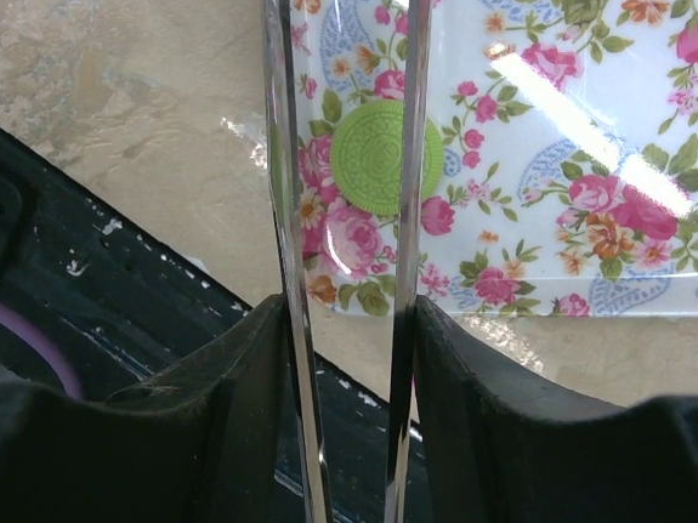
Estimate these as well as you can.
The separation between the fingertips and the floral tray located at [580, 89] measures 114 mm.
